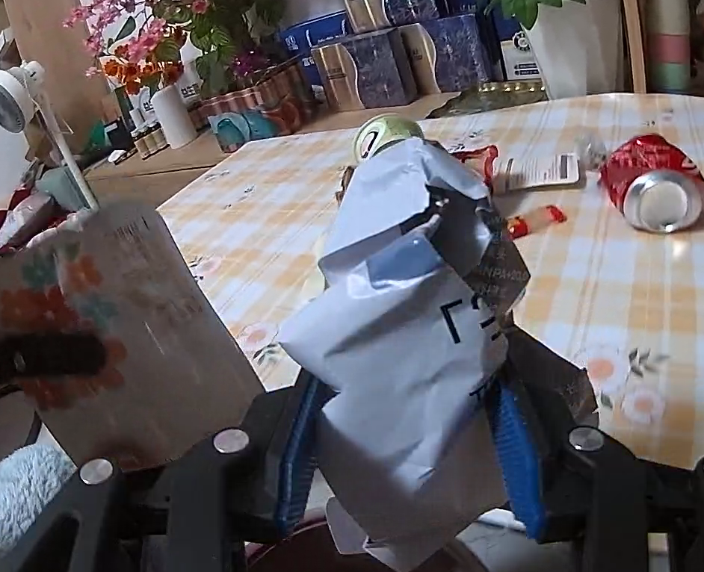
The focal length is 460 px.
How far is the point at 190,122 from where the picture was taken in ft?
4.421

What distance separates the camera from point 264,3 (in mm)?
1098

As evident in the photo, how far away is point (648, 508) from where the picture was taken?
6.1 centimetres

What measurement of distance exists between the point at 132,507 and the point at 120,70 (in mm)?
1498

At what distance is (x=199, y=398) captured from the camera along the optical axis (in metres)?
0.205

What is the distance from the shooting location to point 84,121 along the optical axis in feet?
5.763

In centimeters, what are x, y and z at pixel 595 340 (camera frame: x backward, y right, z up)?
(-26.4, 15.3, -3.8)

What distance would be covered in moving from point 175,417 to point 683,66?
0.716m

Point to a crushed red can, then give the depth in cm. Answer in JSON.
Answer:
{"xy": [657, 184], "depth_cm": 28.6}

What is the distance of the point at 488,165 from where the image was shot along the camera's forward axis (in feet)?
1.305

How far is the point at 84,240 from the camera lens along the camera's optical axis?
0.172 m

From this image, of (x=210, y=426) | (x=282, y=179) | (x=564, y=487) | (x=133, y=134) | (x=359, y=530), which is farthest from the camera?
(x=133, y=134)

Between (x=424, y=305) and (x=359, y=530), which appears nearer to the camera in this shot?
(x=424, y=305)

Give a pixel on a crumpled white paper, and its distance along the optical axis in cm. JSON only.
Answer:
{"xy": [406, 315], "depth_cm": 9.2}

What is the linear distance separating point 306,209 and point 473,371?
1.587ft

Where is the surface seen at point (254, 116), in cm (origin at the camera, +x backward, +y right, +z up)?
(-94.5, -22.1, 36.5)

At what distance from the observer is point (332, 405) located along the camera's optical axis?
98mm

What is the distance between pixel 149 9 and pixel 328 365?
132.8 cm
